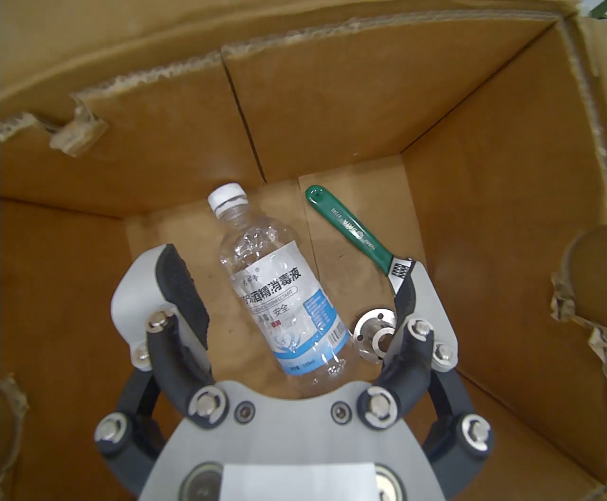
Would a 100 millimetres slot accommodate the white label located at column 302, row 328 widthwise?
Yes
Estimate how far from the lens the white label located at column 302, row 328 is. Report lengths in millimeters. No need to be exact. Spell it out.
One hundred sixty-three millimetres
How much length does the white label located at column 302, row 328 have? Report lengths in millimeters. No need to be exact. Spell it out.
Ninety millimetres
